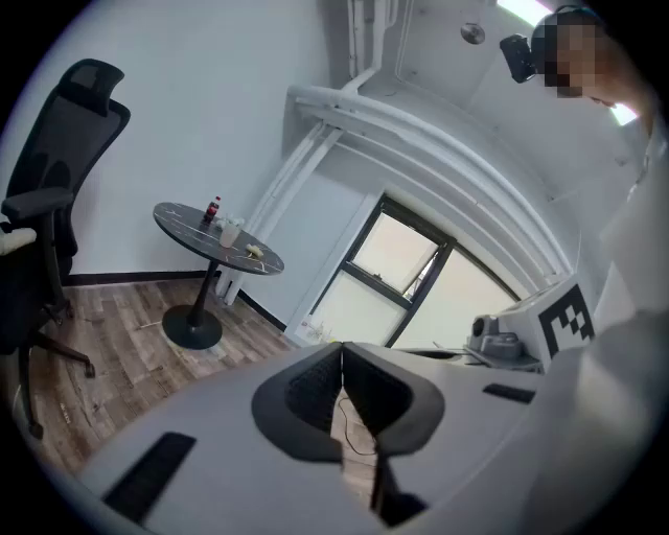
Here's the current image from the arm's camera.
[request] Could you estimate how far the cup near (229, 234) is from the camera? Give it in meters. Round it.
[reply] 0.62 meters
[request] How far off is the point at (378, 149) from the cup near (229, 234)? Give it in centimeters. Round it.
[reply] 149 centimeters
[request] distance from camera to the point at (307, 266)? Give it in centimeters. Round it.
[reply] 145 centimeters
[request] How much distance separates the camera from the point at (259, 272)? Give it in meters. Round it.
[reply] 0.65 meters
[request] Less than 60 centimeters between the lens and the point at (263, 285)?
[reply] no
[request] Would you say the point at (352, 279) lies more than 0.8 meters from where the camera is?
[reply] yes
